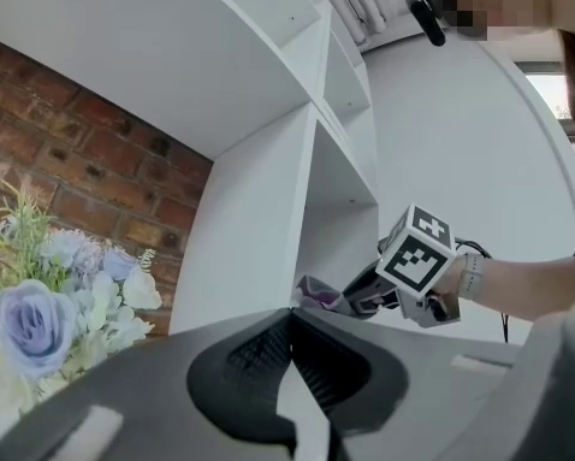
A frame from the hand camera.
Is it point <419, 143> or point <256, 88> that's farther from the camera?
point <419, 143>
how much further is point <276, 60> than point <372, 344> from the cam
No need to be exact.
7cm
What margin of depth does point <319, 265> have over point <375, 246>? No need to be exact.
7cm
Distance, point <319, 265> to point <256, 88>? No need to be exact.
37cm
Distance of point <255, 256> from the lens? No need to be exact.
16cm
